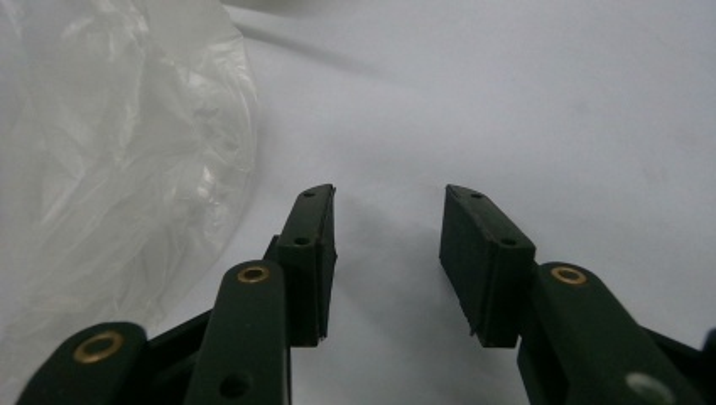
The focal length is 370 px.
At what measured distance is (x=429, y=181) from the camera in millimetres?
126

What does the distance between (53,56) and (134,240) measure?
112mm

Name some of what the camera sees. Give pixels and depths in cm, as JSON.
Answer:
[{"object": "white table cover", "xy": [547, 110], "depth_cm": 13.2}, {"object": "bag", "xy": [108, 161], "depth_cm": 14.6}]

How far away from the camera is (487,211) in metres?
0.080

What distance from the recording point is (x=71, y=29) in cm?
17.5

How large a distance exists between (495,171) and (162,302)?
0.380 ft

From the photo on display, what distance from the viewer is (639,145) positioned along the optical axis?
0.122 metres

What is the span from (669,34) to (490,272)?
0.140m

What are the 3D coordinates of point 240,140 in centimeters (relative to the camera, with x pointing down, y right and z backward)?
(-2.4, -4.5, -14.3)

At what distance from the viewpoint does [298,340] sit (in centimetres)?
7.5

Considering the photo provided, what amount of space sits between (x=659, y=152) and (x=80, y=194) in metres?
0.207

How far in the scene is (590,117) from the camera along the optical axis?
129 millimetres

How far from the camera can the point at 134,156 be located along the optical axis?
0.477ft

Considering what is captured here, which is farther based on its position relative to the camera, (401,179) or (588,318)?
(401,179)

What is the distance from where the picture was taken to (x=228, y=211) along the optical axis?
0.131 meters

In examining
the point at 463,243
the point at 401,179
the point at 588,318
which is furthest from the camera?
the point at 401,179

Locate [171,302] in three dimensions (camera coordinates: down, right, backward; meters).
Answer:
(0.031, -0.057, -0.112)

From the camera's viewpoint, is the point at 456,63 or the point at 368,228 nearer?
the point at 368,228
